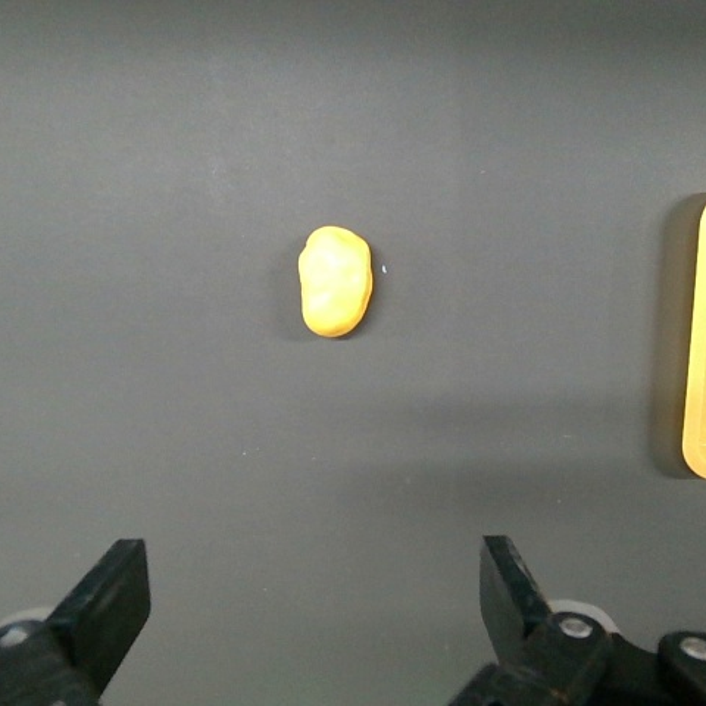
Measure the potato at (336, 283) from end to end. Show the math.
True size: about 9.3 cm
Edge pixels: (332, 225), (340, 335)
Size in the image = sqrt((340 - 332)^2 + (335 - 225)^2) = 110 px
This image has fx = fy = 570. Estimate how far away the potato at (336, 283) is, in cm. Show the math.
Depth = focal length * true size / size in the image = 570 * 9.3 / 110 = 48.2 cm
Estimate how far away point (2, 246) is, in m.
0.523
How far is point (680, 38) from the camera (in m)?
0.477
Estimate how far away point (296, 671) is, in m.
0.585
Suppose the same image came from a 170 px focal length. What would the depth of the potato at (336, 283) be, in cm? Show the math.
Depth = focal length * true size / size in the image = 170 * 9.3 / 110 = 14.4 cm
